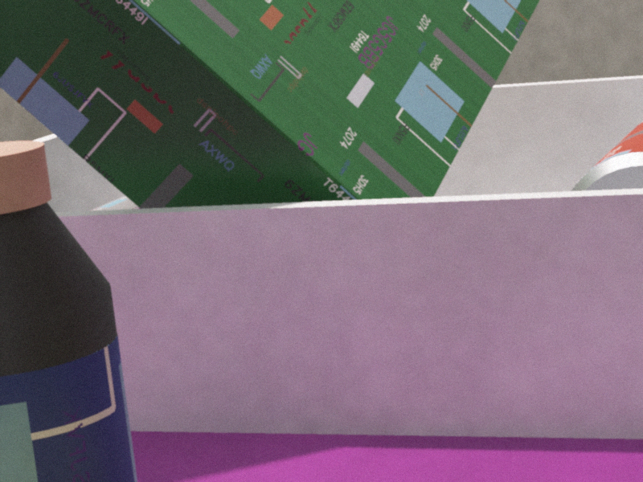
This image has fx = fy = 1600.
| line length the spot at (604, 71) to the spot at (286, 69) (m) | 3.15 |
| distance camera to the spot at (584, 138) (m) | 0.76 |
| nearer item, the spot at (604, 71) vs the spot at (503, 124) | spot at (503, 124) |
| more remote of the spot at (255, 202) and the spot at (611, 41) | spot at (611, 41) |
| the spot at (413, 252) camera depth (m) | 0.49 |
| camera depth of the spot at (286, 69) (m) | 0.53 |
